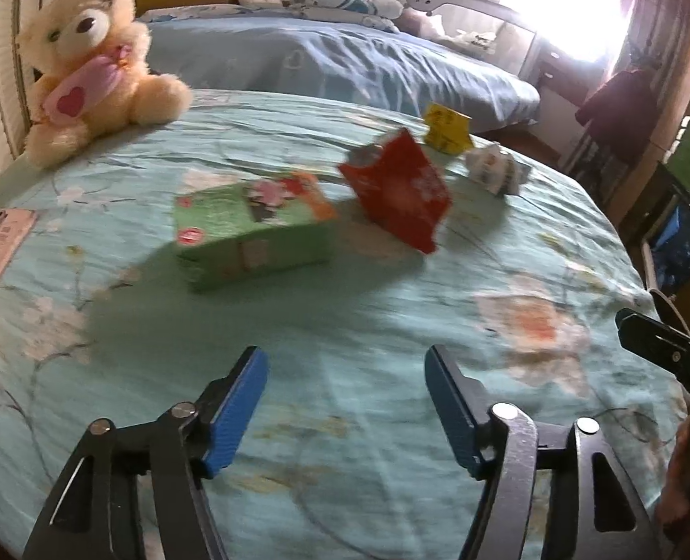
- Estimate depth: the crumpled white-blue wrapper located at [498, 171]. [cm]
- 25.5 centimeters
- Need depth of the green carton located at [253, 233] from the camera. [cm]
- 14.4 centimeters
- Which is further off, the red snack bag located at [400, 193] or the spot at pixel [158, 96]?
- The spot at pixel [158, 96]
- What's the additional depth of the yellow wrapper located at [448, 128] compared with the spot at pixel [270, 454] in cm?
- 17.9 centimeters
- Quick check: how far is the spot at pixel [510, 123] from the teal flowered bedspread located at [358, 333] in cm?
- 142.6 centimeters
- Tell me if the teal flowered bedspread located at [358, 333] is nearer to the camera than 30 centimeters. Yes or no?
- Yes
